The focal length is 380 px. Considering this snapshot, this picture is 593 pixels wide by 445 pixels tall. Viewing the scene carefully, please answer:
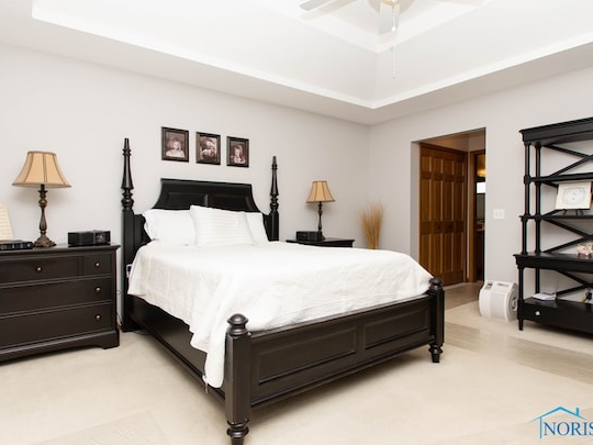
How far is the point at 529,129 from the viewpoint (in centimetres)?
376

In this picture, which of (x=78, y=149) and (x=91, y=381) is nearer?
(x=91, y=381)

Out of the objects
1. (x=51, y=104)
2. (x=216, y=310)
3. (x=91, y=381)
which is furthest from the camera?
(x=51, y=104)

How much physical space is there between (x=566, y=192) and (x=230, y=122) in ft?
12.0

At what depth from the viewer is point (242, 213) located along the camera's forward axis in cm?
418

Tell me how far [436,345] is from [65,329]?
2.92 metres

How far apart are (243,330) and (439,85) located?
3795 mm

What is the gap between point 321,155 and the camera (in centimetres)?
547

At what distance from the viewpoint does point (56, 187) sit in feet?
10.7

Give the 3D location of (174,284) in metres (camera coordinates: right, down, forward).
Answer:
(-0.82, 0.42, 2.59)

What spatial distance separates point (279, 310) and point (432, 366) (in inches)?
56.9

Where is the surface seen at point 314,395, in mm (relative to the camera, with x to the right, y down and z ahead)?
(115, 1087, 2398)

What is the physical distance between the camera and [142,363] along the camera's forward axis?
9.56 ft

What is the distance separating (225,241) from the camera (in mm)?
3740

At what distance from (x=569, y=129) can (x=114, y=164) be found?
4.35m

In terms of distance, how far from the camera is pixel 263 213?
15.6 feet

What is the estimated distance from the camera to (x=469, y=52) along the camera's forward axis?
3.86m

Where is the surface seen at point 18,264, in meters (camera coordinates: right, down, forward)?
(-2.07, 0.31, 2.88)

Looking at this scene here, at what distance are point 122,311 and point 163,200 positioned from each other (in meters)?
1.18

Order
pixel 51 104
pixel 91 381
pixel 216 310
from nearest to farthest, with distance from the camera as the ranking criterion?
pixel 216 310 < pixel 91 381 < pixel 51 104

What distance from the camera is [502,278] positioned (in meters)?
4.46

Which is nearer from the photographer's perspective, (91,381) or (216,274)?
(216,274)

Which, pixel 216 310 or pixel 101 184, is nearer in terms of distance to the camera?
pixel 216 310
